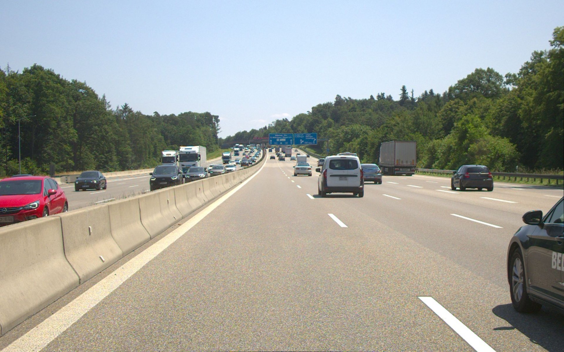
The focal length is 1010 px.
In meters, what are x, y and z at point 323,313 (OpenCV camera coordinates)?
(0.43, 1.40, 10.01)

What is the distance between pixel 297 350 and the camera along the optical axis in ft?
26.5

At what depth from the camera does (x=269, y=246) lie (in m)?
17.6

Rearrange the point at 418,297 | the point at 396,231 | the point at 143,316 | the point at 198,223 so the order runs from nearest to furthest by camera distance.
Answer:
the point at 143,316, the point at 418,297, the point at 396,231, the point at 198,223

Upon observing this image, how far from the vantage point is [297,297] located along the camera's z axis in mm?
11134

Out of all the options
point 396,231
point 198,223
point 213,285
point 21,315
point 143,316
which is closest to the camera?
point 21,315

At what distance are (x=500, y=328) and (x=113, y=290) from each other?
15.0ft

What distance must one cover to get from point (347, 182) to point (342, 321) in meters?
31.9

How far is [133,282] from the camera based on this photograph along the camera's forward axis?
482 inches

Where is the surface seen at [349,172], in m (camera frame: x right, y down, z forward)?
(2.86, -0.02, 41.40)

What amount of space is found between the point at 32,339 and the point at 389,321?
10.8 ft

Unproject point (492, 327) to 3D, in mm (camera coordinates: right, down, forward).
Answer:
(1934, 1406, 9152)

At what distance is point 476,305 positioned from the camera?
10559 millimetres

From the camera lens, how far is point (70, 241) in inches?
473

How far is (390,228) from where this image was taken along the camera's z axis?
22412mm

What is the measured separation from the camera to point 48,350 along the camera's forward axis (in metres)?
7.97

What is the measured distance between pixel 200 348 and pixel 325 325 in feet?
5.13

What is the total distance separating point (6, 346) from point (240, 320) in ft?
7.61

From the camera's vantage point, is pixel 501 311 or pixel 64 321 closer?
pixel 64 321

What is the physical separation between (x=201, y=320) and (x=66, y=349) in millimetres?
1846

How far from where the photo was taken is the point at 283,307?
1038cm

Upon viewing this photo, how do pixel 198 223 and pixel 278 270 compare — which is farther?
pixel 198 223

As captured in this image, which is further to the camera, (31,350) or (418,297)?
(418,297)
